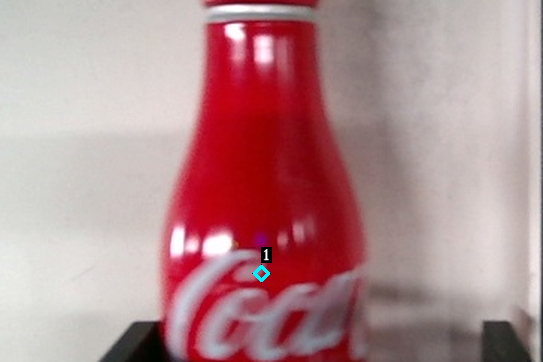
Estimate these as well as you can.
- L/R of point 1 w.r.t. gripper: left
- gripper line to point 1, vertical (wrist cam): up 2.5 cm
